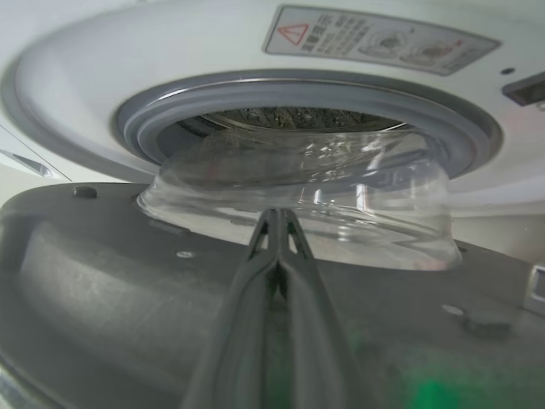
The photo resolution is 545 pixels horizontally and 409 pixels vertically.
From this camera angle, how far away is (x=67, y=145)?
248 millimetres

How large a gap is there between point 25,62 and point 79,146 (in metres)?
0.146

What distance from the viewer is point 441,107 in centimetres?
15.7

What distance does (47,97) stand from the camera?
16.1cm

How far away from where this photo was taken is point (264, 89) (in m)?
0.152

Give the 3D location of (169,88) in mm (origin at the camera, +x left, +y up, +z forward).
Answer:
(58, 65, 156)

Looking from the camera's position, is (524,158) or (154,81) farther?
(524,158)

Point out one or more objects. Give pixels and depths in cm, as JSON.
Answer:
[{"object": "grey gasket", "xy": [310, 94], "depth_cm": 15.0}]

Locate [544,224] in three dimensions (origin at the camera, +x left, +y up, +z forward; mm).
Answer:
(-434, -31, 429)

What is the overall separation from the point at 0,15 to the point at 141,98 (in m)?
0.079

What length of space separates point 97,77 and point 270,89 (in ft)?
0.292

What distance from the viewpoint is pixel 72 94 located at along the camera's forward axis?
6.23 inches

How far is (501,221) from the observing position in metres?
0.476

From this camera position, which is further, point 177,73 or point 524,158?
point 524,158

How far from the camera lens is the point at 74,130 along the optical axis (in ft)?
0.702

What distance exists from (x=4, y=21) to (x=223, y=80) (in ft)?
0.289

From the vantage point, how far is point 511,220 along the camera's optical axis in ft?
1.529
